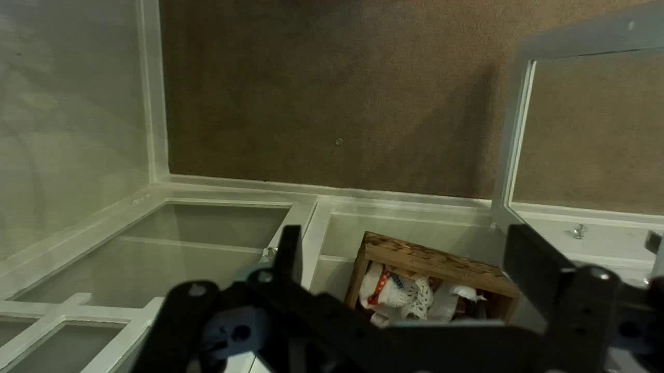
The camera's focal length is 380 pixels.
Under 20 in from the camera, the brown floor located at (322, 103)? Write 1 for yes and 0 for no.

0

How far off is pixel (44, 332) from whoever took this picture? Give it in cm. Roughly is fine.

55

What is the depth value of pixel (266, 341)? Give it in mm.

117

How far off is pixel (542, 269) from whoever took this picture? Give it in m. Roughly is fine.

0.13

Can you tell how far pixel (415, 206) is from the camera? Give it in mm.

1143

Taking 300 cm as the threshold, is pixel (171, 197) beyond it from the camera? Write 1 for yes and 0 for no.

0

